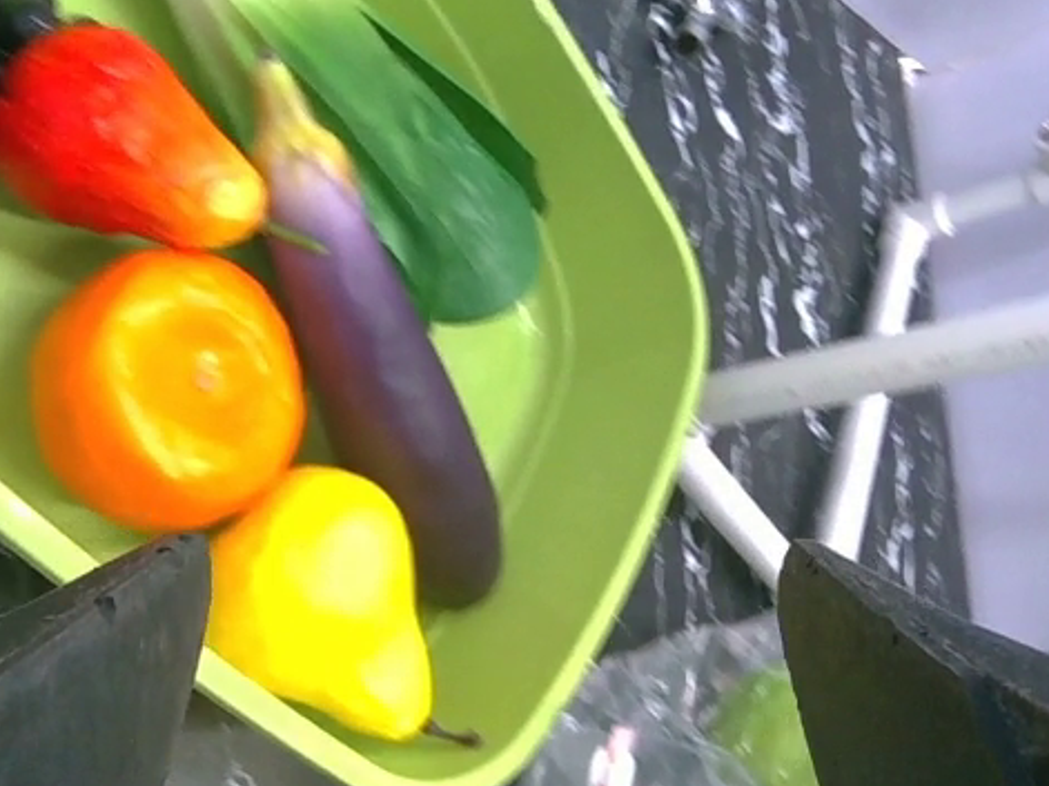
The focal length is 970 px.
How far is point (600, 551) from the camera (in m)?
0.370
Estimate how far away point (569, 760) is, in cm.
43.7
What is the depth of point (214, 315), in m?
0.279
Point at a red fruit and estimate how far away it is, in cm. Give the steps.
Location: (116, 159)
Endpoints: (25, 49), (190, 248)
Span in the image = √((190 - 25)² + (248 - 49)²) = 259 px
Real span ≈ 6.7 cm
Distance = focal length · real span / span in the image = 970 · 6.7 / 259 = 25.1 cm
